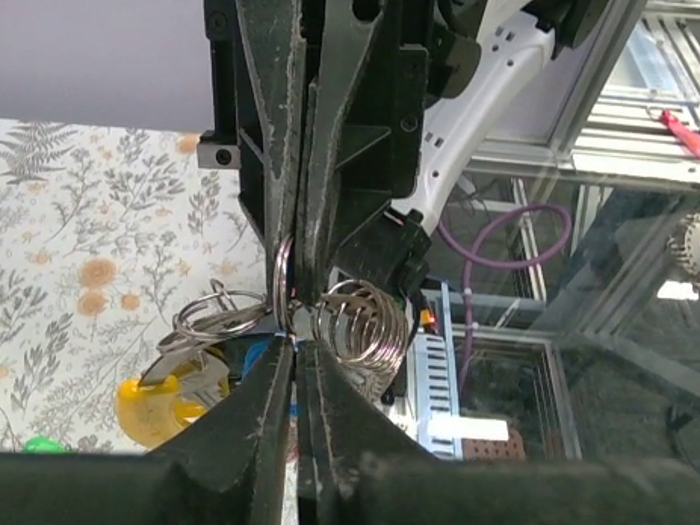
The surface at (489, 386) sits 575 mm from the camera.
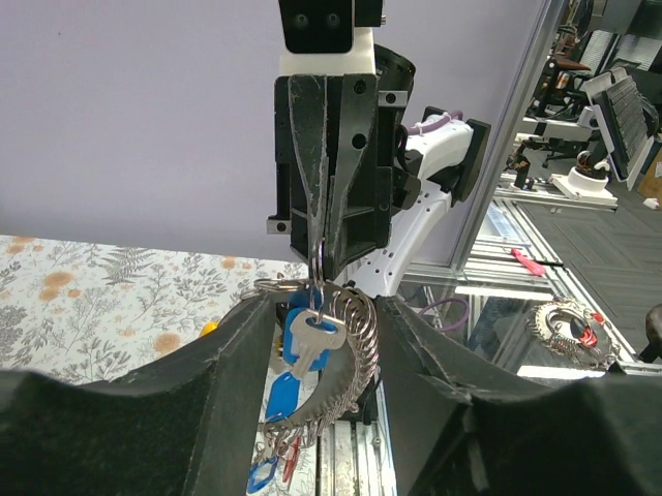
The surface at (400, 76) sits 305 mm from the camera.
